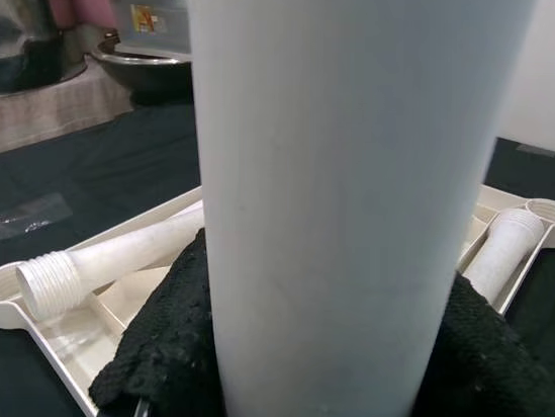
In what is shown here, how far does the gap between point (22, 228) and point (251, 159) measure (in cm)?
51.8

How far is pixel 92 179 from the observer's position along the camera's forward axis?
57.5 cm

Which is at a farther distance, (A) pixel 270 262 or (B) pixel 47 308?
(B) pixel 47 308

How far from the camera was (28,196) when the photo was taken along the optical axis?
53.3cm

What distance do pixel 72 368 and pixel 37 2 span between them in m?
0.859

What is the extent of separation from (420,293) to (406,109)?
2.5 cm

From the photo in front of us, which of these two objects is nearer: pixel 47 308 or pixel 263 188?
pixel 263 188

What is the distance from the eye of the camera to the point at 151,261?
0.379 metres

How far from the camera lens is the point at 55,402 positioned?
31.2cm

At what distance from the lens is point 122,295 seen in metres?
0.359

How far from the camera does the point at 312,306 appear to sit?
55 mm

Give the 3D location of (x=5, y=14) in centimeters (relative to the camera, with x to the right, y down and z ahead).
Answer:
(-54.7, -39.0, 80.2)

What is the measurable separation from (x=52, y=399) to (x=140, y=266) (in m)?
0.120

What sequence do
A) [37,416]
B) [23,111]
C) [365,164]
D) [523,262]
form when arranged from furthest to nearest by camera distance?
[23,111] > [523,262] > [37,416] > [365,164]

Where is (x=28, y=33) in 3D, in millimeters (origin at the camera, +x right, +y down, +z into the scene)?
(-527, -370, 846)

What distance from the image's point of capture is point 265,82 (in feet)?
0.165

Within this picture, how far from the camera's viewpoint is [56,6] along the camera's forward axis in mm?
910

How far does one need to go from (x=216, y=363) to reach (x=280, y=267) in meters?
0.021

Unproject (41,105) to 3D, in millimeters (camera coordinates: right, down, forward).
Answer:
(-519, -226, 885)

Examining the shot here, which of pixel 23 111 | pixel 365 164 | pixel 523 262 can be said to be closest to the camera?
pixel 365 164

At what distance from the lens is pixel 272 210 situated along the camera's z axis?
0.185 feet

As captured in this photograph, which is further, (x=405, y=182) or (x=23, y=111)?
(x=23, y=111)

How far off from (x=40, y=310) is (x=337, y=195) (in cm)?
32.7
